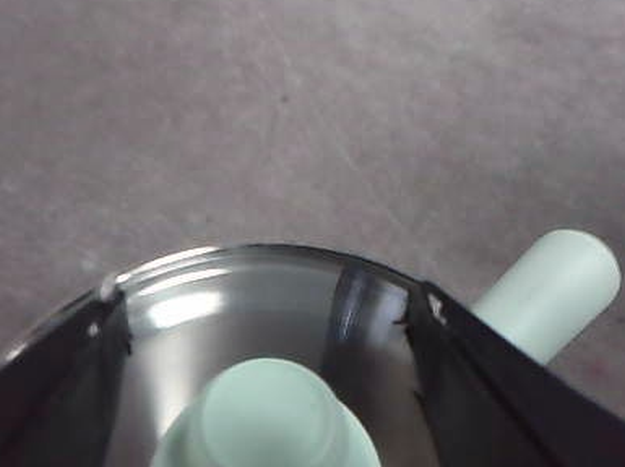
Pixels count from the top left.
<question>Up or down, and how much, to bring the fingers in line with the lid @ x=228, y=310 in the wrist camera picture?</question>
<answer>down: 6.2 cm</answer>
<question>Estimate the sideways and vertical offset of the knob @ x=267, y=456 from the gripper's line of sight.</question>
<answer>left: 0.2 cm, down: 3.7 cm</answer>
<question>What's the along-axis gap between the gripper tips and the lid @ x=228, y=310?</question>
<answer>9.1 cm</answer>
